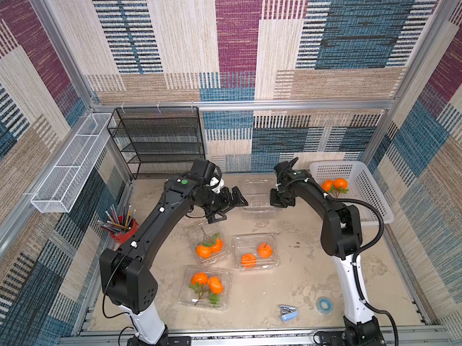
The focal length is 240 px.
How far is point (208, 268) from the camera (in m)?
0.924
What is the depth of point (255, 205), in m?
1.098
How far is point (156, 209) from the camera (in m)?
0.537
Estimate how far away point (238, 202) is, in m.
0.702
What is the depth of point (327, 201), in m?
0.680
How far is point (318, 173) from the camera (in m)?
1.158
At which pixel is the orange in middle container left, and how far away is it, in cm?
(248, 260), 88.8 cm
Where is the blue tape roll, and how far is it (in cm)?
(324, 306), 83.0 cm
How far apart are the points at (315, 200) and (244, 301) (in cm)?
43.3
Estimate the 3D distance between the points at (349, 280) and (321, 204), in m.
0.215
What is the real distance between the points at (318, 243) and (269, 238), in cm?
21.1
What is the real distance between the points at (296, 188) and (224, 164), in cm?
53.6
